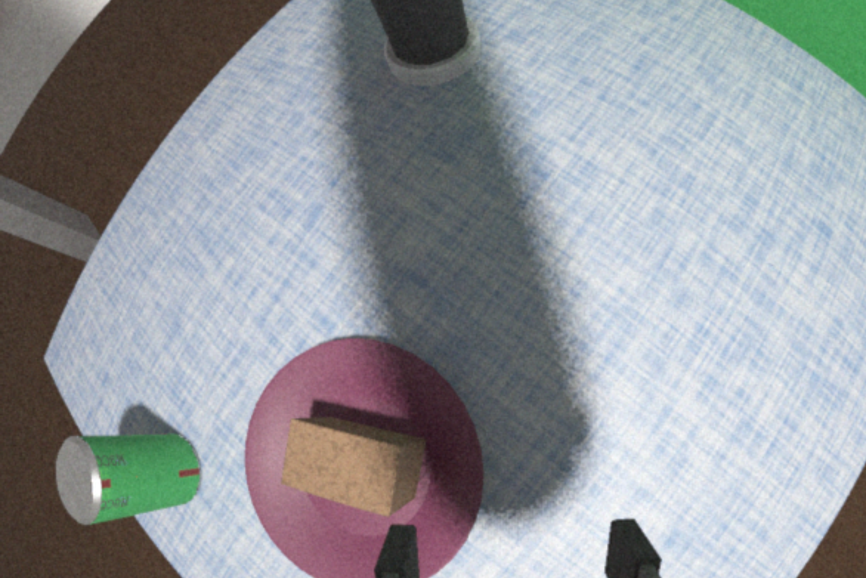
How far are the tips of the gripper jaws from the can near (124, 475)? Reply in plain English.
About 29.3cm.

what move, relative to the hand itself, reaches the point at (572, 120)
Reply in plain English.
6.8cm to the right, 22.8cm up and 23.2cm forward, relative to the hand.

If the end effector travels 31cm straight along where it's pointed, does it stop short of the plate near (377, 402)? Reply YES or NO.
NO.

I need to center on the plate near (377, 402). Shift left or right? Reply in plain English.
Looks like left.

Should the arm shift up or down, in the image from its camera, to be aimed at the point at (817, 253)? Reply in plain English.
Up, in its own frame.

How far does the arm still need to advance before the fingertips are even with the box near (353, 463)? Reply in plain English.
That'd be 11.9cm.

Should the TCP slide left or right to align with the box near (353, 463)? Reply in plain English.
From what I can see, left.

